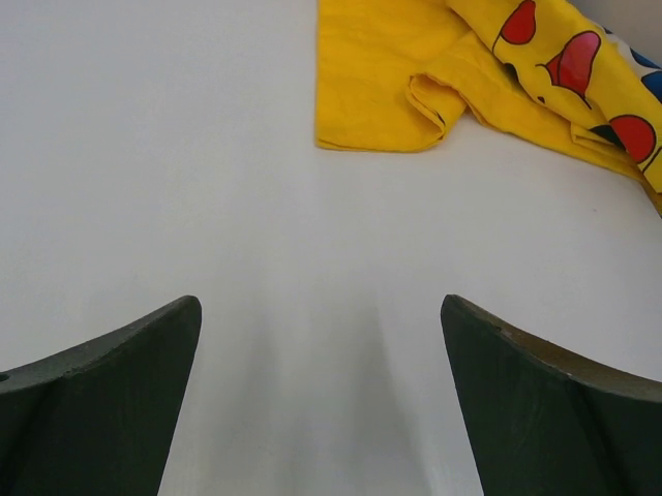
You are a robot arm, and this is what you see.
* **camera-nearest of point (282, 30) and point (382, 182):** Point (382, 182).
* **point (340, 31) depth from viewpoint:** 35.1 centimeters.
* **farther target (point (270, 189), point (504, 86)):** Point (504, 86).
